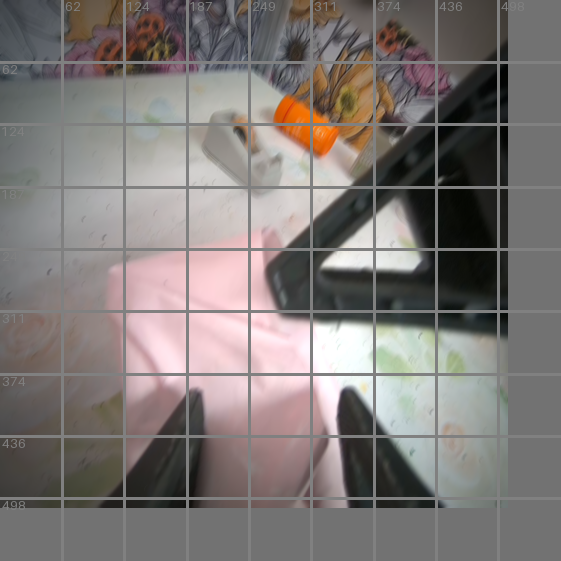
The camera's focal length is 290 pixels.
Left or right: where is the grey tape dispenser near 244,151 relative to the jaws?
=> Left.
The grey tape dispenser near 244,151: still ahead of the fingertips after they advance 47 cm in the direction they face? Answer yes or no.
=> No.
